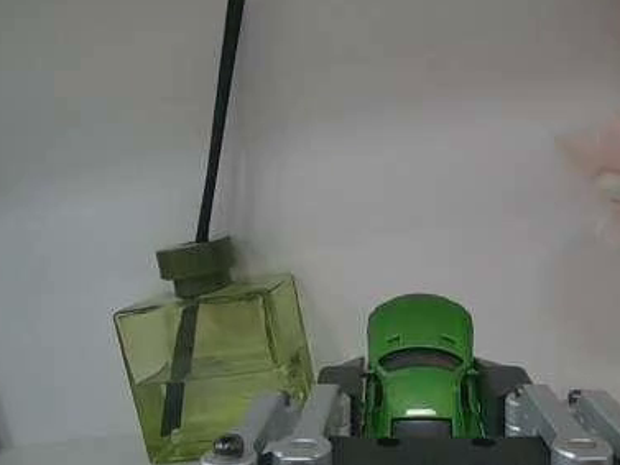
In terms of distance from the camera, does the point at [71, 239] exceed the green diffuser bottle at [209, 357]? yep
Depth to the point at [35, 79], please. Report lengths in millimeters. 383 mm
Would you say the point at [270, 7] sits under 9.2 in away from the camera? nope
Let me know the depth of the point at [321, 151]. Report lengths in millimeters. 337 mm
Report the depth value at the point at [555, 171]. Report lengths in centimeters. 30.1 cm
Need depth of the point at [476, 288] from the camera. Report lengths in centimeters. 32.3 cm
